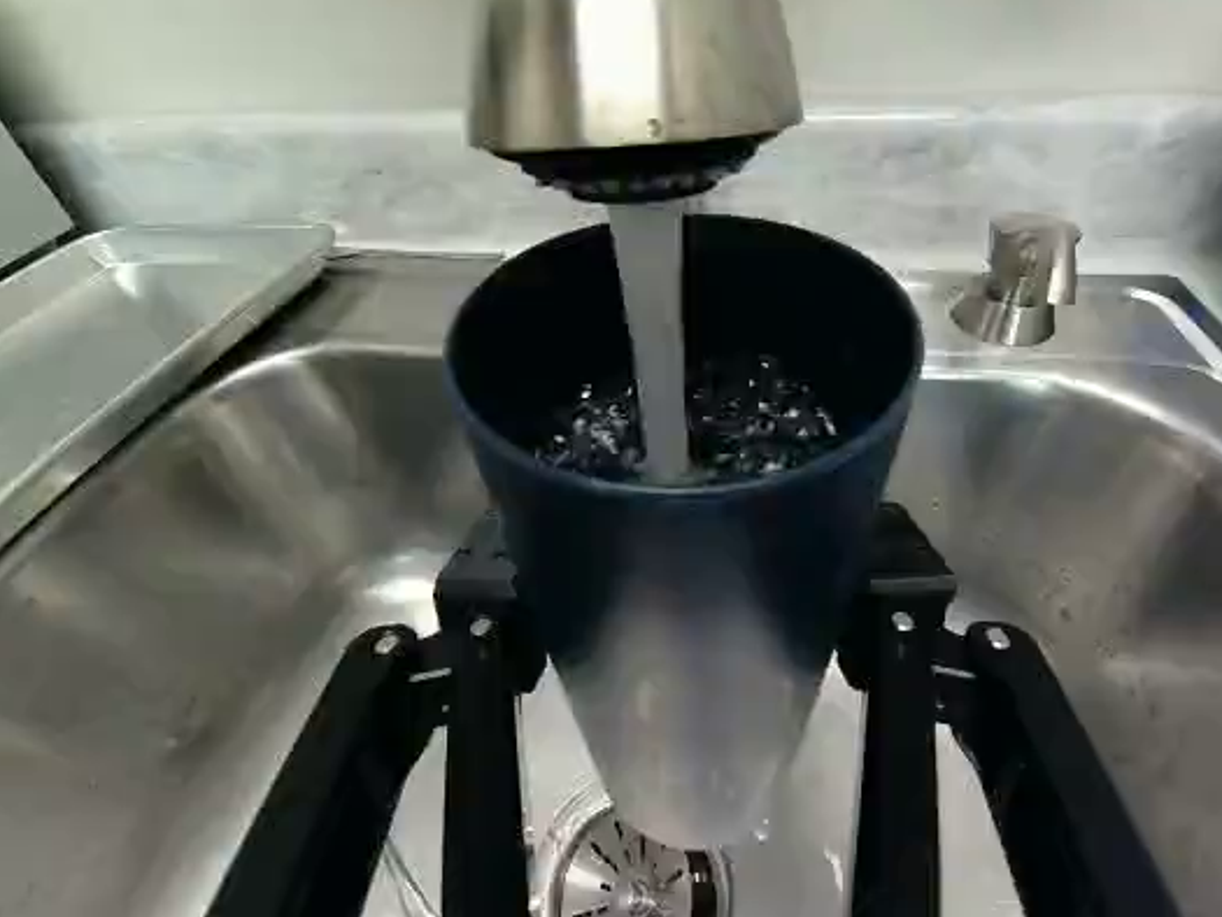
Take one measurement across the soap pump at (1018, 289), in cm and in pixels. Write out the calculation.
Actual size ≈ 6.8 cm
Endpoints: (995, 342), (1051, 219)
Apparent size = √((1051 - 995)² + (342 - 219)²) = 135 px
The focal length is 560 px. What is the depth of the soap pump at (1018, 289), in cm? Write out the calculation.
Depth = focal length · actual size / apparent size = 560 · 6.8 / 135 = 28.2 cm
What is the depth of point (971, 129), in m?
0.334
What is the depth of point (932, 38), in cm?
33.0
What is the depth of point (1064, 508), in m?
0.308
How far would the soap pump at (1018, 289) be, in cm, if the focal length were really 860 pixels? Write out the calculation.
Depth = focal length · actual size / apparent size = 860 · 6.8 / 135 = 43.3 cm
